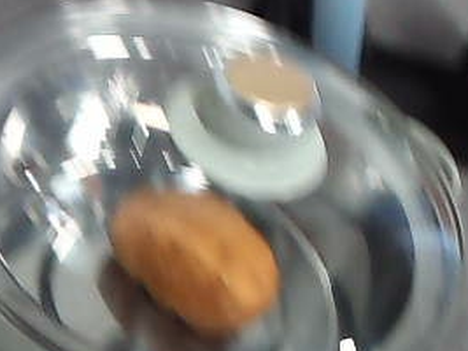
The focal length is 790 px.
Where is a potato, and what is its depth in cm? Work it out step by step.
Position in the image: (184, 244)
Edges: (135, 191), (255, 317)
Size in the image = √((255 − 135)² + (317 − 191)²) = 174 px
Actual size ≈ 8.9 cm
Distance = focal length × actual size ÷ size in the image = 790 × 8.9 ÷ 174 = 40.4 cm
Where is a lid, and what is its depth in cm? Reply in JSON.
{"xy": [104, 99], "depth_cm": 41.3}
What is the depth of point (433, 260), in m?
0.393
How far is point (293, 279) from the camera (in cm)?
47.3
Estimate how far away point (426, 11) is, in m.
0.813
